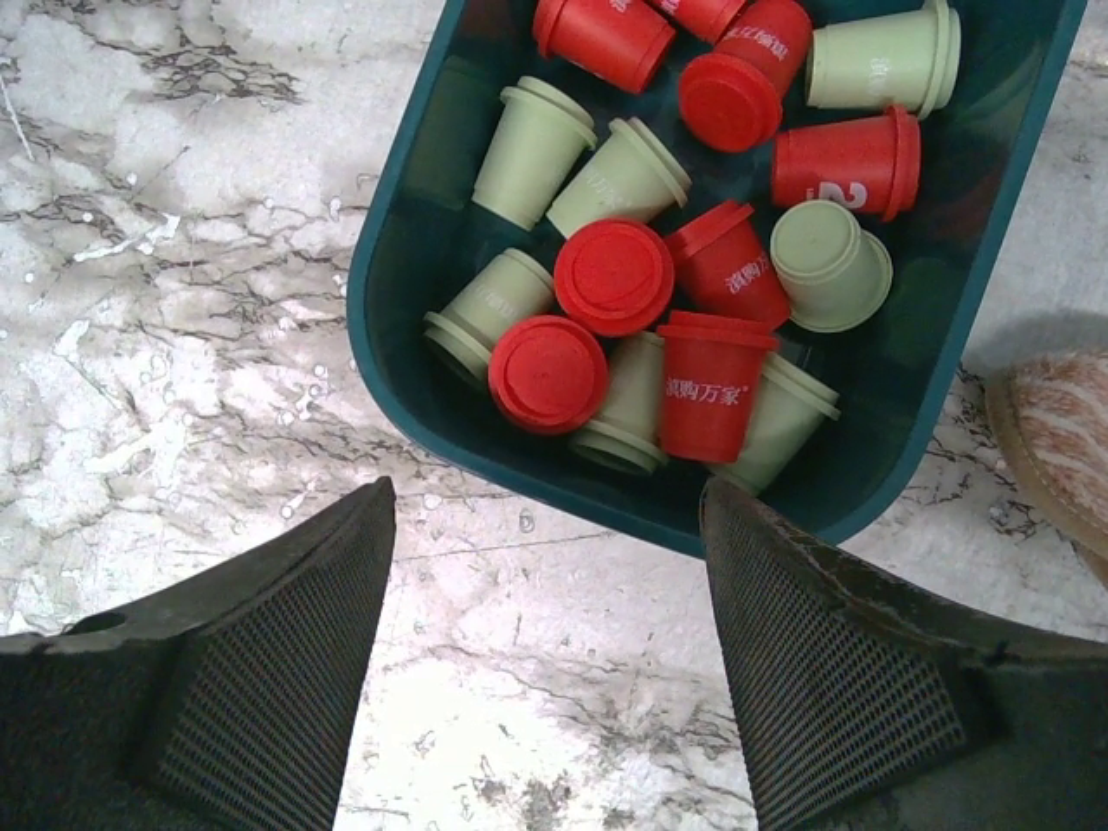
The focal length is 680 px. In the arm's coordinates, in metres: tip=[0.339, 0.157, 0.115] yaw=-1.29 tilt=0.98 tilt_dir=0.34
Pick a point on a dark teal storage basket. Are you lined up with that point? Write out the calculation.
Dark teal storage basket: pixel (425, 241)
Where the gripper would land if it went straight down: (548, 498)
Offset right in the image ≈ -0.043 m
Offset up in the image ≈ 0.082 m
Image right, in the arm's axes = (cos(yaw), sin(yaw)) = (cos(-1.29), sin(-1.29)) = (0.277, -0.961)
Image up, in the arm's axes = (-sin(yaw), cos(yaw)) = (0.961, 0.277)
Move = offset right × image right + offset up × image up = -0.043 × (0.277, -0.961) + 0.082 × (0.961, 0.277) = (0.067, 0.064) m
Goal = tip + move = (0.339, 0.157) + (0.067, 0.064) = (0.406, 0.221) m
Distance to move = √(0.067² + 0.064²) = 0.093 m
Lined up (within 0.02 m)? 0.093 ≥ 0.02, so no
